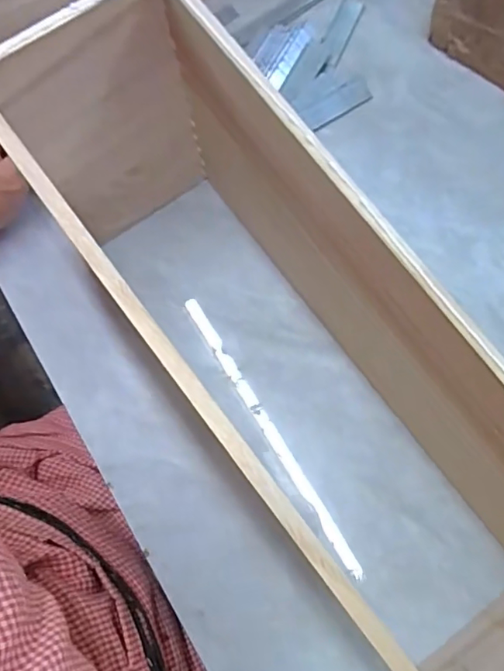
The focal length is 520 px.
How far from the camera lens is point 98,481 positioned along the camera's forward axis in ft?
1.399

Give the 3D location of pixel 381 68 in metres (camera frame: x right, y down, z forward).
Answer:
(0.115, -0.214, 0.484)

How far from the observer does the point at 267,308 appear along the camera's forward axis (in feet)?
1.346

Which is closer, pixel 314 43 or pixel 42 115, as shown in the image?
pixel 42 115

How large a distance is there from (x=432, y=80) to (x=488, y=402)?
1.121 ft

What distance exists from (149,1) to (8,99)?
8.9 cm

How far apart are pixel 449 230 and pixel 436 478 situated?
200mm

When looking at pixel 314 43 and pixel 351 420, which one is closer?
pixel 351 420

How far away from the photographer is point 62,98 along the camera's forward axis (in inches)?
12.97

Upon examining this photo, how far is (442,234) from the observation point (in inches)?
16.67

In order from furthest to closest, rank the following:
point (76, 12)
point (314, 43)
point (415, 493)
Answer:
point (314, 43), point (415, 493), point (76, 12)

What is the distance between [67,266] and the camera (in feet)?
1.429

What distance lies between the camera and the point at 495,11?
424 mm

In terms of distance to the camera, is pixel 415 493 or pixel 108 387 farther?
pixel 108 387

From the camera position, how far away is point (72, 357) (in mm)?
409

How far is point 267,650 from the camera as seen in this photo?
313 mm

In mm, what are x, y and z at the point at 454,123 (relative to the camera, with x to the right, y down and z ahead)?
(173, -166, 459)

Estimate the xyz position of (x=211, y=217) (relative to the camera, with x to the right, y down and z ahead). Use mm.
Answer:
(-28, -83, 444)

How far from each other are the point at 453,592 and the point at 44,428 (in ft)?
1.199

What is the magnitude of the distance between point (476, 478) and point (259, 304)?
20.5 centimetres

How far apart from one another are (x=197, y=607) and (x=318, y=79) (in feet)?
1.393

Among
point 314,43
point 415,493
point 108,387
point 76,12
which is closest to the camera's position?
point 76,12

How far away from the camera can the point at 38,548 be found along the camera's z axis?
31.2 centimetres
